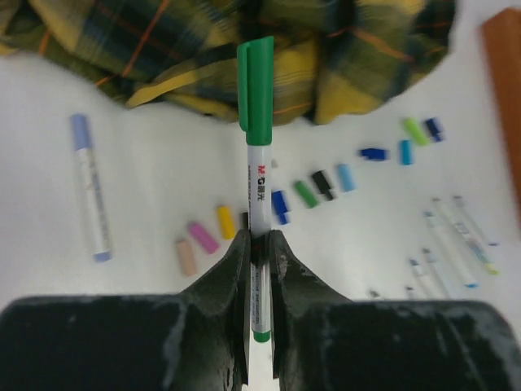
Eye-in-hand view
Q: How wide should I open the fingers to get around the green cap at column 254, row 53?
A: 14 mm
Q: Work out how long the green cap at column 254, row 53 is.
A: 40 mm
Q: Please identify which of the green cap at column 254, row 53 and the pink cap at column 198, row 231 is nearest the camera.
A: the green cap
